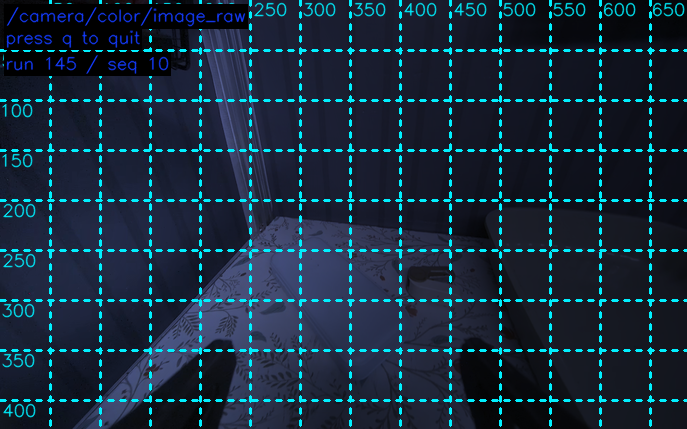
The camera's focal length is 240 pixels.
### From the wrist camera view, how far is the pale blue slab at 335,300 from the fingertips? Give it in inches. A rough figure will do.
The fingertips are 8 inches from the pale blue slab at 335,300.

